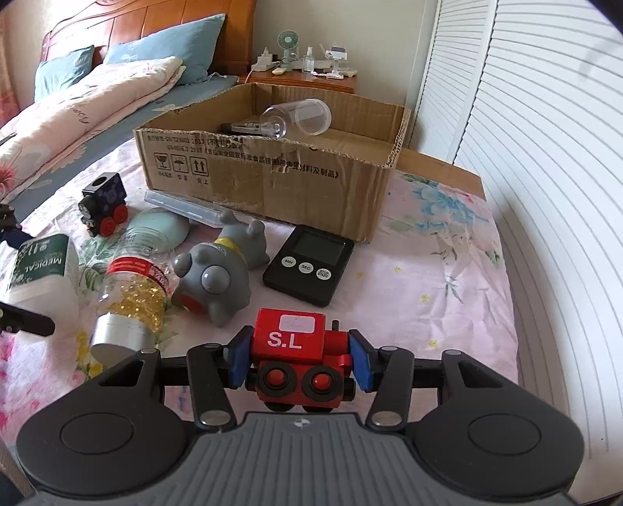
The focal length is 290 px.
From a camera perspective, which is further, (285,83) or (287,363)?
(285,83)

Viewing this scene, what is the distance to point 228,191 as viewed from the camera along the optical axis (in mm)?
255

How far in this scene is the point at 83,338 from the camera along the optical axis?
16.6 centimetres

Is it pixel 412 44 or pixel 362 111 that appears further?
pixel 412 44

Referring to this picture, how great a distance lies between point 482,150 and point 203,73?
1.10 m

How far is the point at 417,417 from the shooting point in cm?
14.6

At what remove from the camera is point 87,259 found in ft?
0.72

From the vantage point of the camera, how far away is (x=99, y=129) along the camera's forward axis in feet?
2.14

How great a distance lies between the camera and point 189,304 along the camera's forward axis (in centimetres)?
17.5

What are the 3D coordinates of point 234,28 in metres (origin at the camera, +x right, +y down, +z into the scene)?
(-0.301, -1.091, 0.961)

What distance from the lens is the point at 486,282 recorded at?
218 mm

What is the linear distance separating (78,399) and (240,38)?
1.46 metres

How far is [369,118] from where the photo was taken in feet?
1.25

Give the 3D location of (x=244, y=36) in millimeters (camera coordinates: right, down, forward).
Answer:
(-256, -1053, 989)

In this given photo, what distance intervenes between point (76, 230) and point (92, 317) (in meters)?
0.14

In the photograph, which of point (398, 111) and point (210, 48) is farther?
point (210, 48)

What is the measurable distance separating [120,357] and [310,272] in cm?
14.2

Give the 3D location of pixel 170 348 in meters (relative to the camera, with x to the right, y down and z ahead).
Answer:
(-0.085, 0.053, 0.171)

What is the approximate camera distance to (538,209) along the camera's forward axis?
323 mm

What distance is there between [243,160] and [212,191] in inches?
2.14

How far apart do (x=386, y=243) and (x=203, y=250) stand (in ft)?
0.52

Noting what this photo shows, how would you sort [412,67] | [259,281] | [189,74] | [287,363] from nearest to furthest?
[287,363] < [259,281] < [189,74] < [412,67]

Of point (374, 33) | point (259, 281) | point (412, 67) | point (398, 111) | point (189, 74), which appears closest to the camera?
point (259, 281)
